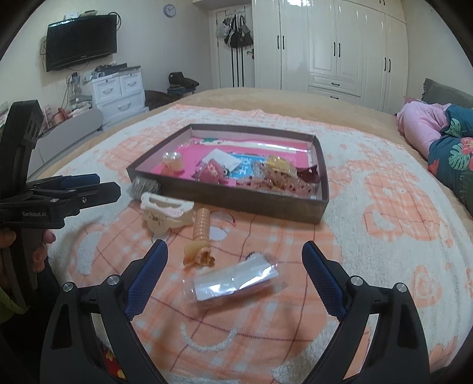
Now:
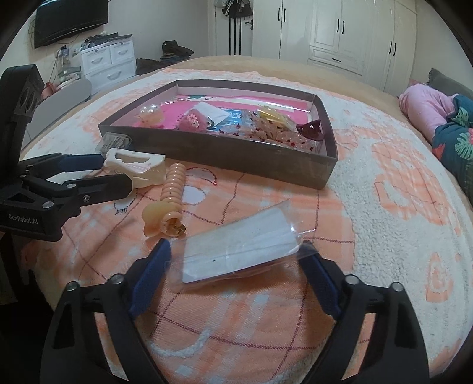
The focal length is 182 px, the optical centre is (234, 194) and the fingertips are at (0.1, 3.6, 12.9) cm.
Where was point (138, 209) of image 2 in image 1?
[175, 245]
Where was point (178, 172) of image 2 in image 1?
[205, 216]
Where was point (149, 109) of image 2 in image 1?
[171, 156]
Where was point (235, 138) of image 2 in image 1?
[248, 190]
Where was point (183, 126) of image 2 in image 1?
[204, 176]
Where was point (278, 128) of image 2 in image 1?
[282, 175]
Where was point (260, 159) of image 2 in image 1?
[268, 203]
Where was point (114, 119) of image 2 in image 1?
[139, 163]
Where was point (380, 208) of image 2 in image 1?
[367, 235]
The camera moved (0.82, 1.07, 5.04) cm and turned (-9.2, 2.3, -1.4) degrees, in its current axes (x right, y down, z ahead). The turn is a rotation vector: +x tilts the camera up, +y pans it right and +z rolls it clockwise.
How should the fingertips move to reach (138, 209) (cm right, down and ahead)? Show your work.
Same point in image 1: (175, 245)
Lens distortion: too large to triangulate
Depth by eye ≈ 14.1 cm
Right of the camera ≈ -8.3 cm
Down from the camera ≈ 1.4 cm
From the fingertips = (right, down, depth) - fingertips = (-8.3, 1.4, 14.1) - (0.1, 3.6, 12.9) = (-8.4, -2.2, 1.2) cm
If I closed now, would that point be between the fingertips? no
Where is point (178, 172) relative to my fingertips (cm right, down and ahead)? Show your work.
Same point in image 1: (205, 216)
Lens distortion: too large to triangulate
Depth by eye ≈ 15.8 cm
Right of the camera ≈ -5.1 cm
Down from the camera ≈ -2.0 cm
From the fingertips = (right, down, depth) - fingertips = (-5.1, -2.0, 15.8) - (0.1, 3.6, 12.9) = (-5.2, -5.6, 2.9) cm
If I closed now, would that point be between the fingertips? no
